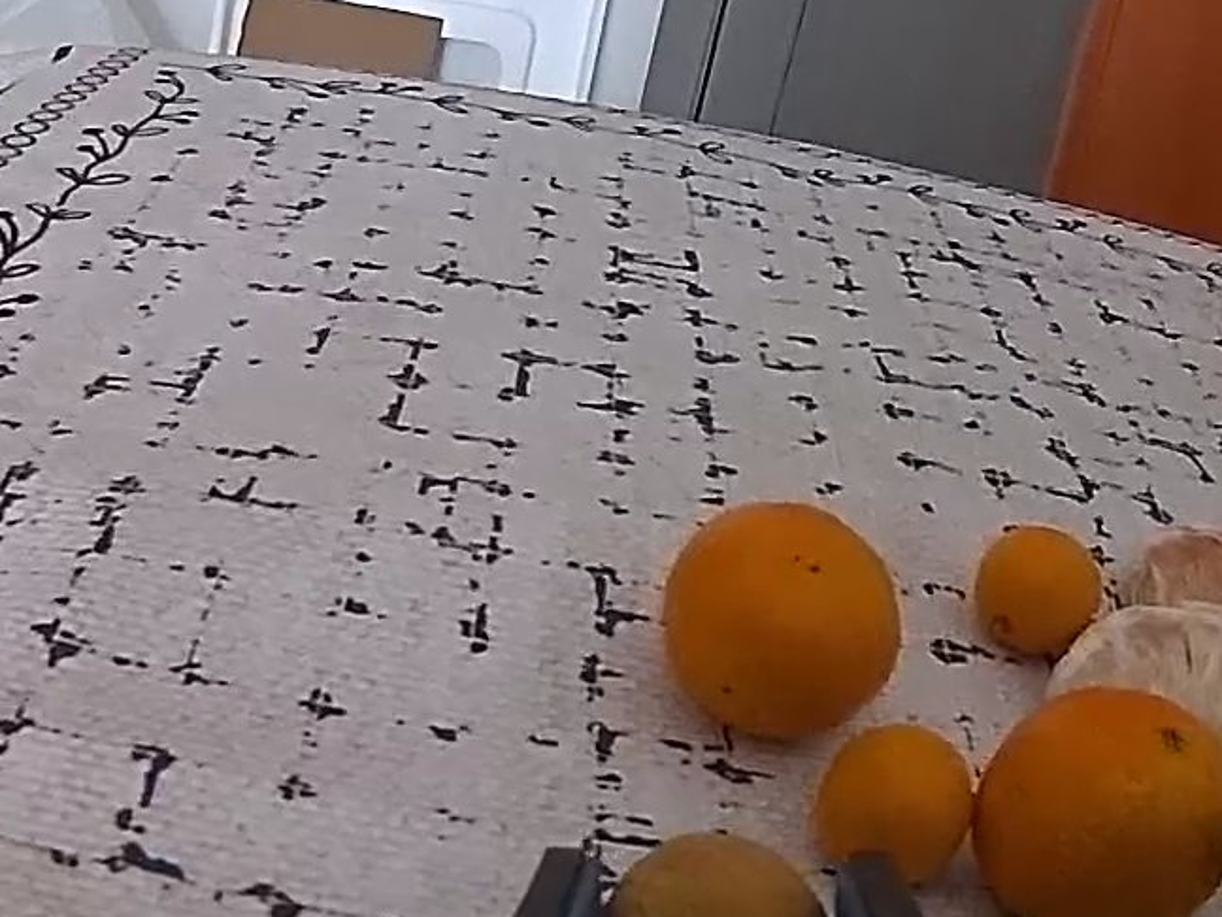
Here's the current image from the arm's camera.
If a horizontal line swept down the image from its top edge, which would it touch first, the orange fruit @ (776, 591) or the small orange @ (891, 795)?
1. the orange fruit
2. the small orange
1.
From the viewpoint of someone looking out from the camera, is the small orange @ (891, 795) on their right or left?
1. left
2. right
2.
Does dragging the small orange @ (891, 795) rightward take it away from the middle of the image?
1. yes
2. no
1.
